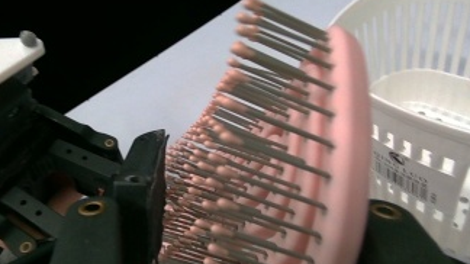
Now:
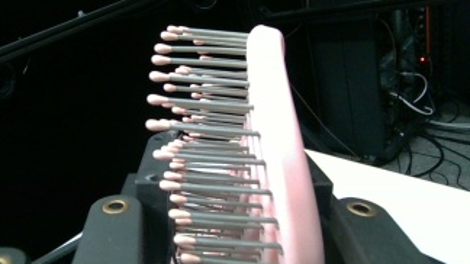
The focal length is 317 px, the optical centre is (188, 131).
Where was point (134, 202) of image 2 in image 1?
on the gripper
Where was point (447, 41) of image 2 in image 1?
out of view
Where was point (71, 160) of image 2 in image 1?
[109, 21]
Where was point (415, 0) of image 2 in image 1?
out of view
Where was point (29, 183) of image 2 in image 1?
[66, 46]
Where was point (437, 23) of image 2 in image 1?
out of view
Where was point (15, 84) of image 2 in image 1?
out of view
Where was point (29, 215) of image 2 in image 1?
[70, 81]
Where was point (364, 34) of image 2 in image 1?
out of view
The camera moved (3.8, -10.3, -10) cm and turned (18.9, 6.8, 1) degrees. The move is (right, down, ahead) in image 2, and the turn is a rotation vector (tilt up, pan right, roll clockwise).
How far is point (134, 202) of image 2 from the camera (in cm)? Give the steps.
In image 1: it moves with the camera, so can't triangulate
Depth by eye ≈ 7.4 cm
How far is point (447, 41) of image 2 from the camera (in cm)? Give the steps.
In image 1: out of view, so can't triangulate
Depth by eye ≈ 135.7 cm
